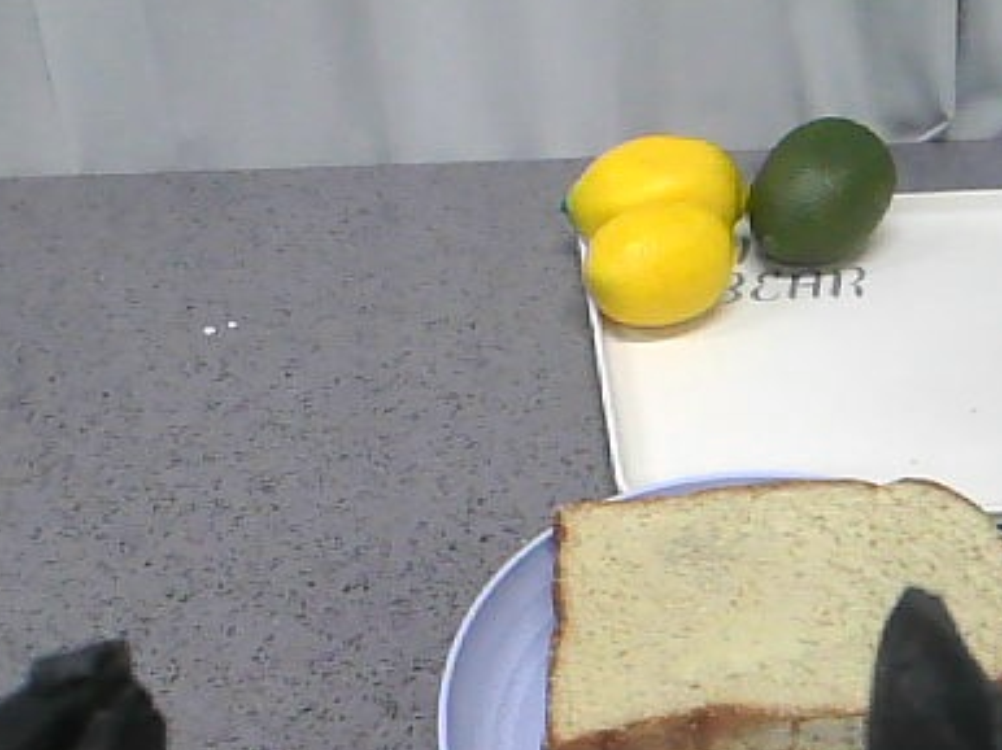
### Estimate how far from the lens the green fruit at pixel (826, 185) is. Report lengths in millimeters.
I'd estimate 616mm.

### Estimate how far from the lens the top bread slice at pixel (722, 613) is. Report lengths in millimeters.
I'd estimate 378mm.

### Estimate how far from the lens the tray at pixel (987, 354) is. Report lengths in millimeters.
I'd estimate 586mm.

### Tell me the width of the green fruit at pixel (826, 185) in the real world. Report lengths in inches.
roughly 2.5in

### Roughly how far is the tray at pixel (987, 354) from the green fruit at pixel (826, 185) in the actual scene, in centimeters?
About 11.2cm, straight-line.

